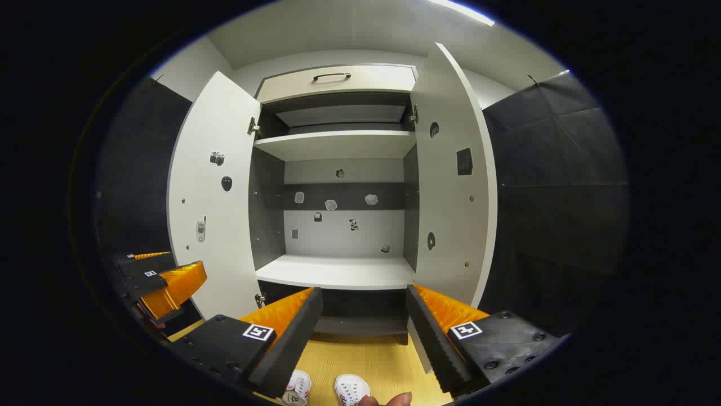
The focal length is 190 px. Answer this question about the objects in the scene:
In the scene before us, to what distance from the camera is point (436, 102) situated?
0.264 metres

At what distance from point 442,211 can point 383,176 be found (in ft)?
1.426

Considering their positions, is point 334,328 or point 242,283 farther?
point 334,328

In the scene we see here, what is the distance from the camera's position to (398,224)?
70.1 cm

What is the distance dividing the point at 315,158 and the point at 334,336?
30.98 inches

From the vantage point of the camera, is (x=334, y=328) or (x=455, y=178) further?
(x=334, y=328)

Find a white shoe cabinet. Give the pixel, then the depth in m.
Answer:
(338, 147), 0.539 m

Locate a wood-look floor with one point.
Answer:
[366, 356]

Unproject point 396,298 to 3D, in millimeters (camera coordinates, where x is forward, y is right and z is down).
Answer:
(620, 140, 405)

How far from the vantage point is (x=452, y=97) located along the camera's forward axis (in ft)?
0.667

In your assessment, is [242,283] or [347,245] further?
[347,245]

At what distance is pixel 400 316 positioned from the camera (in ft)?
1.614

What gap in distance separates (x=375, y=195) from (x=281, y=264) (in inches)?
17.94

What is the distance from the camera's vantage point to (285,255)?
65.9 cm

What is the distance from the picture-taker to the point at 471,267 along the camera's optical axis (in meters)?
0.191

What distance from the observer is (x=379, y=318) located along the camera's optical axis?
491mm

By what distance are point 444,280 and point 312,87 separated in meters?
0.626

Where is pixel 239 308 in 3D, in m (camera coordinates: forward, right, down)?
(0.310, -0.313, 0.292)

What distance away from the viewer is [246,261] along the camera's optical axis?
1.313ft
